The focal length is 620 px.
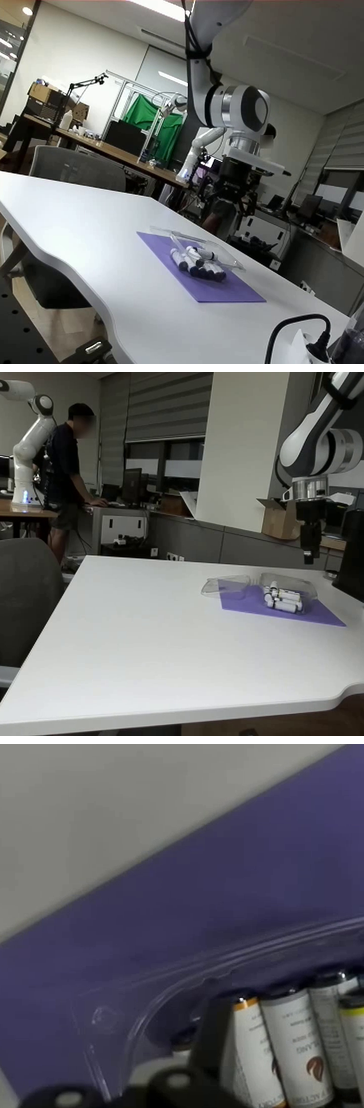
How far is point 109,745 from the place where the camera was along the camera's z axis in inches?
12.34

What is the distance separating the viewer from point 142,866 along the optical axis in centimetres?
31.6

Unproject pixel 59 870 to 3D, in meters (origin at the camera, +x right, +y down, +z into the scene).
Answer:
(-0.060, -0.027, 0.325)

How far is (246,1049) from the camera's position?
0.950 feet

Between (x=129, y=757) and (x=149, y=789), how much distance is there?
0.017m

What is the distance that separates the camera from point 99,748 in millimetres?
315

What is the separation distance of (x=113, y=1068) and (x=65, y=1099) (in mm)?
223

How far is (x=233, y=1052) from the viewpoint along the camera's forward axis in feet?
0.480

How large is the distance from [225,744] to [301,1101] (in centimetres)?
17.6

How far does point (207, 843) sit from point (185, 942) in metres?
0.051

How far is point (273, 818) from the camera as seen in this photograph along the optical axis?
300mm

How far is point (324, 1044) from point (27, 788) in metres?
0.192

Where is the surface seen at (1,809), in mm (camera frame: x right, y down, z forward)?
(-87, -57, 328)

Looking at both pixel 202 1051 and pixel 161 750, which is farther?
pixel 161 750

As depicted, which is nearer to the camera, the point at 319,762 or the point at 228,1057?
the point at 228,1057

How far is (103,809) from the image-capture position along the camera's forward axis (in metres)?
0.317

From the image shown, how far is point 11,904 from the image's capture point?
0.332 metres

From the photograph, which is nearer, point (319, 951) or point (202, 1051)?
point (202, 1051)

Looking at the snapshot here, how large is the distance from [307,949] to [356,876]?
0.043 metres

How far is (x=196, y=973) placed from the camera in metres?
0.315

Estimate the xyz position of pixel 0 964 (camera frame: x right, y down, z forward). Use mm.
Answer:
(-91, 20, 336)
